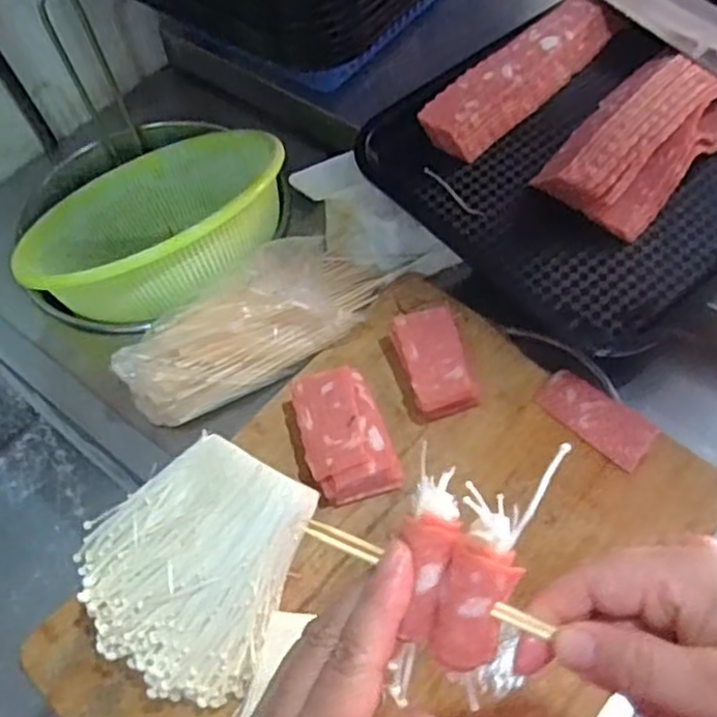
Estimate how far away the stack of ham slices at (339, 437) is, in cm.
50.2
